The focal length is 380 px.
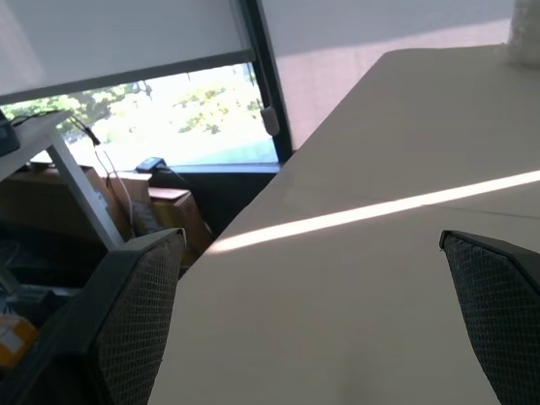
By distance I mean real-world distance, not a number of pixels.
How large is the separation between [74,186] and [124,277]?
41.76 inches

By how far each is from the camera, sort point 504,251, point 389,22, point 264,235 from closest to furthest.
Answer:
point 504,251 < point 264,235 < point 389,22

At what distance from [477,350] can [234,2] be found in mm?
985

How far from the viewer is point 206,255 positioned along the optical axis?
0.324 meters

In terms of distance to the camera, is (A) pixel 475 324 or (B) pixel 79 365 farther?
(A) pixel 475 324

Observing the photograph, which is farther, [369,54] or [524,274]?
[369,54]

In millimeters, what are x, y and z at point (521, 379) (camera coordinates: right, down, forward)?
(47, 33, 69)

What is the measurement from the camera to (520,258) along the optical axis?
2.89 inches

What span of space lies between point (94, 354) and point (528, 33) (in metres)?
0.590

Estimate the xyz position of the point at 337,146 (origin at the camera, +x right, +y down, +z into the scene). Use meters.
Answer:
(0.075, -0.061, 0.429)

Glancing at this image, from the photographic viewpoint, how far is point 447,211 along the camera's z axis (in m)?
0.296

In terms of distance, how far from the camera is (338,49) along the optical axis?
2.864ft

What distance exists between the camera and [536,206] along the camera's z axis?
276mm

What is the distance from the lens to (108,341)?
60 millimetres

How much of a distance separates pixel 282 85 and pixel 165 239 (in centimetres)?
95.8

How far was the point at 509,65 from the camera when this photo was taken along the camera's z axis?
0.510m

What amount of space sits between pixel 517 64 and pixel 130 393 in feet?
1.966

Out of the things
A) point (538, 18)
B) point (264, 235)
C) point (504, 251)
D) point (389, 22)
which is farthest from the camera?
point (389, 22)

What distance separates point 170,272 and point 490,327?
0.072 metres

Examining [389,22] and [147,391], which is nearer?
[147,391]

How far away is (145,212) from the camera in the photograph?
124.7 centimetres

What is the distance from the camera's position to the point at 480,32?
75.2cm

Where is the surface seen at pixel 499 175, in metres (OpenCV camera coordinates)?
(0.193, -0.022, 0.318)
